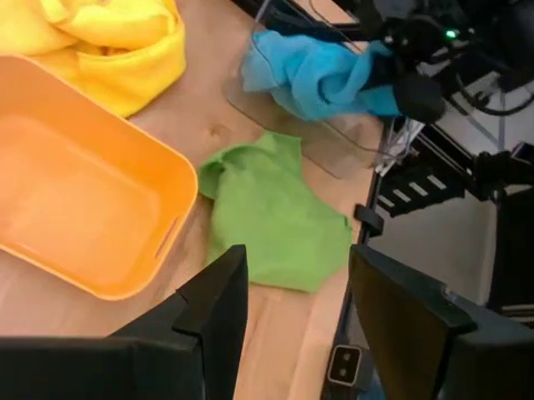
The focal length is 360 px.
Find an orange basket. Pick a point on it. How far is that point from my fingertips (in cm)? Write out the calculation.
Where the fingertips would meet: pixel (298, 266), depth ≈ 11.0 cm
Orange basket: pixel (51, 189), depth ≈ 34.8 cm
Forward = object depth − fingertip depth = 34.8 − 11.0 = 23.8 cm
Right of the fingertips ≈ -21.8 cm
Down from the fingertips ≈ -3.3 cm
Total distance = √(forward² + right² + down²) = √(23.8² + (-21.8)² + (-3.3)²) = 32.4 cm
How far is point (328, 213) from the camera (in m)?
0.50
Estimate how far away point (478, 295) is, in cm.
212.4
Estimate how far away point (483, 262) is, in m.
2.24
